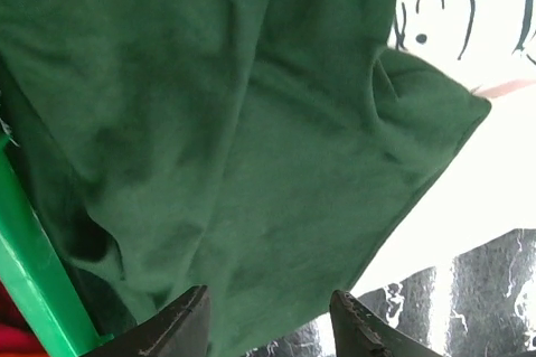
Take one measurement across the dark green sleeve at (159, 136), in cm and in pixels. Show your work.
True span: about 17.5 cm
Edge pixels: (31, 187), (386, 49)
Span in the image = sqrt((386 - 31)^2 + (187 - 49)^2) = 381 px
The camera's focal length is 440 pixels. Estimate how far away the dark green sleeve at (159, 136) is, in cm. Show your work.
Depth = focal length * true span / span in the image = 440 * 17.5 / 381 = 20.2 cm
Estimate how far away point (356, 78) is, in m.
0.18
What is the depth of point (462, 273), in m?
0.30
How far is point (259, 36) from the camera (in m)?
0.18
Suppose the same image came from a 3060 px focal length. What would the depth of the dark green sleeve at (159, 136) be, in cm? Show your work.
Depth = focal length * true span / span in the image = 3060 * 17.5 / 381 = 140.6 cm
